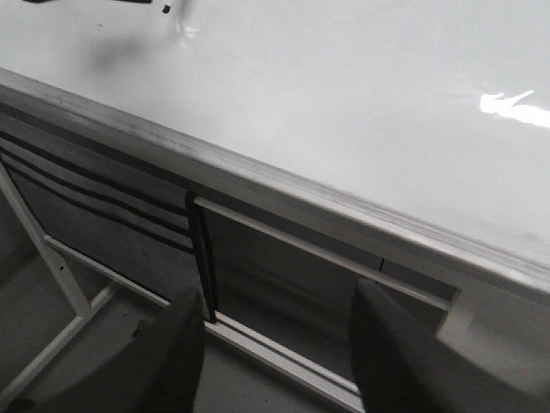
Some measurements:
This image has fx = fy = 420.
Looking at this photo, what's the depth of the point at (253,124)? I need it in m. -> 0.36m
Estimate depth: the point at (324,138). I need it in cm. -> 34cm
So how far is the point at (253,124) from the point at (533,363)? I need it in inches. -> 13in
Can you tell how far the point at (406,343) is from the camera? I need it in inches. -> 3in
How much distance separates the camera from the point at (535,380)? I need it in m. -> 0.41m
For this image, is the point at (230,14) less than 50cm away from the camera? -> Yes
